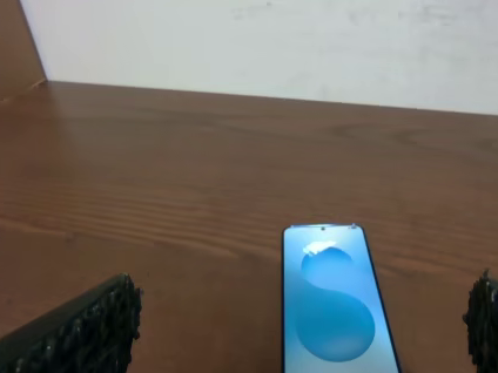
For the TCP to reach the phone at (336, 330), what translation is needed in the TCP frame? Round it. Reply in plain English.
0.02 m to the right, 0.15 m down and 0.11 m forward, gripper frame.

